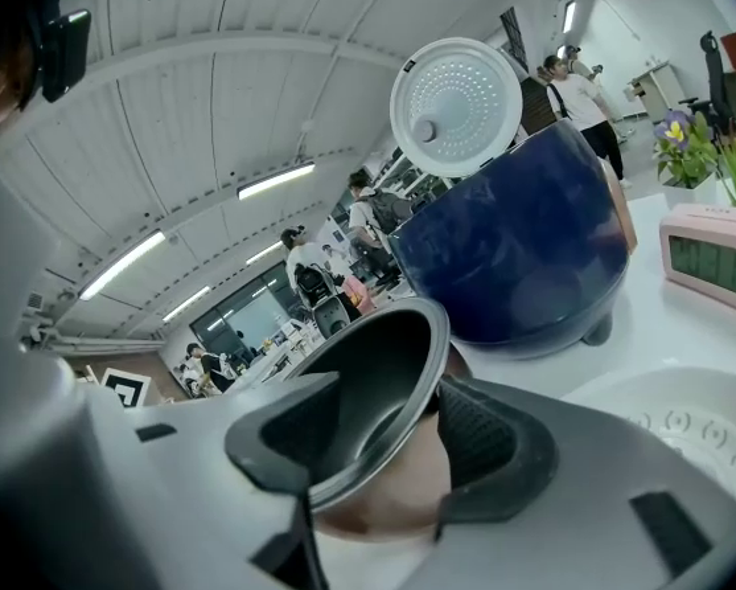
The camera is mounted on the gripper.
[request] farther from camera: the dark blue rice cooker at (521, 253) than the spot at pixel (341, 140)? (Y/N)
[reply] N
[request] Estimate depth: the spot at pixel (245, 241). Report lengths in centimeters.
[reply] 400.9 centimeters
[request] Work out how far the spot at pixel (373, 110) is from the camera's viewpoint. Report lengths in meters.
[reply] 2.474 meters
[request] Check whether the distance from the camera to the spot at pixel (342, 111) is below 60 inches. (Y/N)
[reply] N
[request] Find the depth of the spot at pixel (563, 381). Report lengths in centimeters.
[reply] 13.9 centimeters
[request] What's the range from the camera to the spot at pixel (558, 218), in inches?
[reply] 3.6 inches
